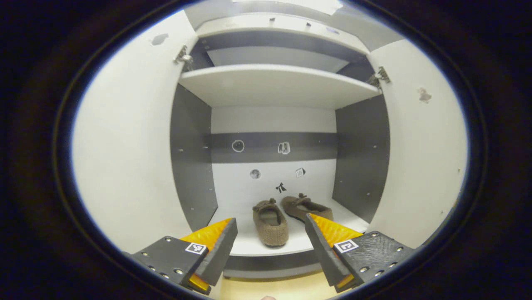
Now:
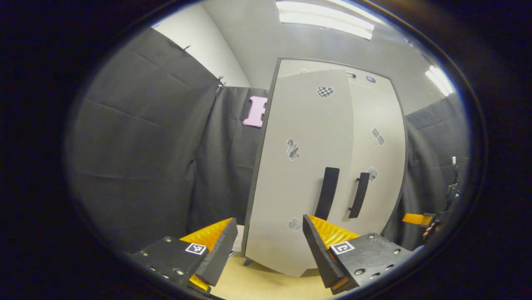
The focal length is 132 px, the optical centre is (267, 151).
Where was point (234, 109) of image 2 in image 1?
hidden
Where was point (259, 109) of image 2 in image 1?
hidden
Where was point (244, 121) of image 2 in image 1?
hidden
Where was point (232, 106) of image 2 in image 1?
hidden
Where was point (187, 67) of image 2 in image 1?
out of view
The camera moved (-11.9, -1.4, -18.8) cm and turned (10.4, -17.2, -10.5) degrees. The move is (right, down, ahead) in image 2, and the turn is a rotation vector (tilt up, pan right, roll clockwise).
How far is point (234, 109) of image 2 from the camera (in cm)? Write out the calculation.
Match in image 1: hidden, so can't triangulate
Depth ≈ 118.4 cm
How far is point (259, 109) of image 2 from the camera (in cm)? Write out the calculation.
Match in image 1: hidden, so can't triangulate
Depth ≈ 116.6 cm
